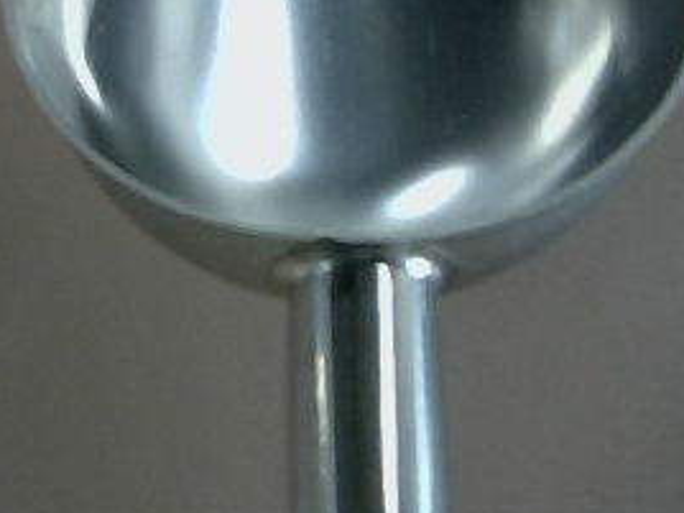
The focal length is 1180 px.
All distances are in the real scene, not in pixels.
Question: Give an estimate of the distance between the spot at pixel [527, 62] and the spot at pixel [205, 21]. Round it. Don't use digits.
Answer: Two inches.

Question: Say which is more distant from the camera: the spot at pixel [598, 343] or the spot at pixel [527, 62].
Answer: The spot at pixel [598, 343].

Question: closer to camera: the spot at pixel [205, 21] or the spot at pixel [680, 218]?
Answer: The spot at pixel [205, 21].

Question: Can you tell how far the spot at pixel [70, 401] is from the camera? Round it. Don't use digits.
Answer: Twelve inches.

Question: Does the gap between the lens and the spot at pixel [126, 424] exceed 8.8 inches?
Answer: Yes.

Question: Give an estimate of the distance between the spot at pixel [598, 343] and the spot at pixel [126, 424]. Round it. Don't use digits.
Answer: Five inches.

